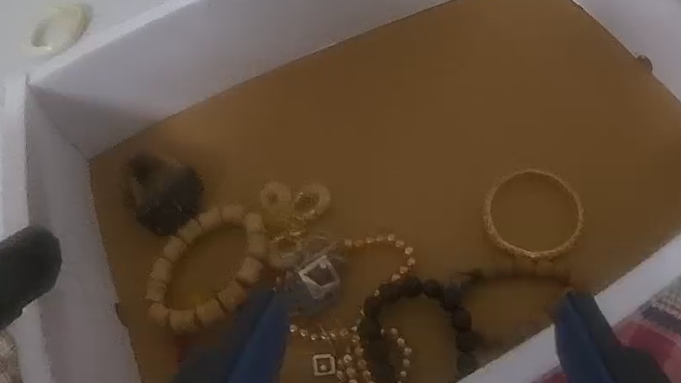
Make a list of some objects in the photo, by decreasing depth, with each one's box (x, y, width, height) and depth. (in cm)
- brown bead bracelet: [464, 257, 109, 94]; 31.9 cm
- dark stone figurine: [128, 152, 75, 84]; 31.6 cm
- gold bangle: [146, 204, 122, 130]; 29.3 cm

